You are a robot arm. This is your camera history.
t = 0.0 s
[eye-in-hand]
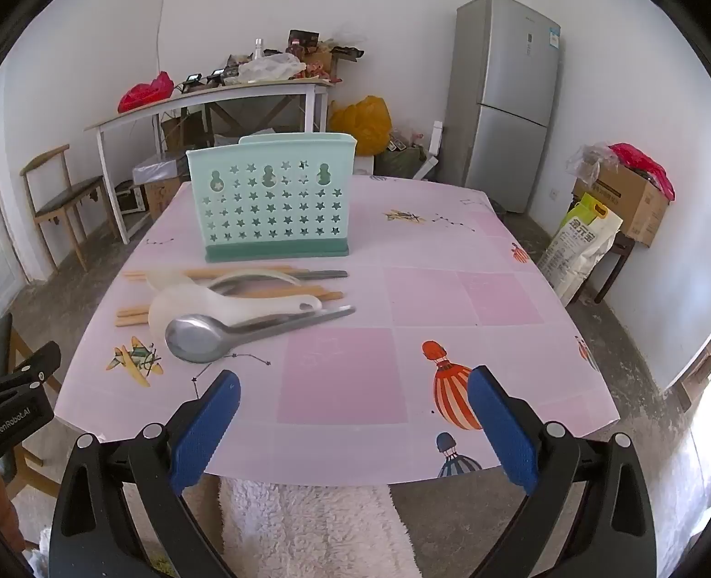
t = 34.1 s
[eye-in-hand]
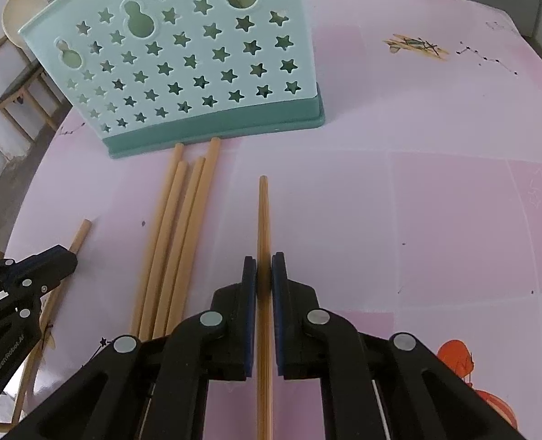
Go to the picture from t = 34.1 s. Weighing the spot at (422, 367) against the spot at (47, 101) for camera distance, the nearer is the spot at (422, 367).
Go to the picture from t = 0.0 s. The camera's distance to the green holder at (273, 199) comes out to 0.291m.
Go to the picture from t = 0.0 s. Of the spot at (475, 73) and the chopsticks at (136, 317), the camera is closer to the chopsticks at (136, 317).
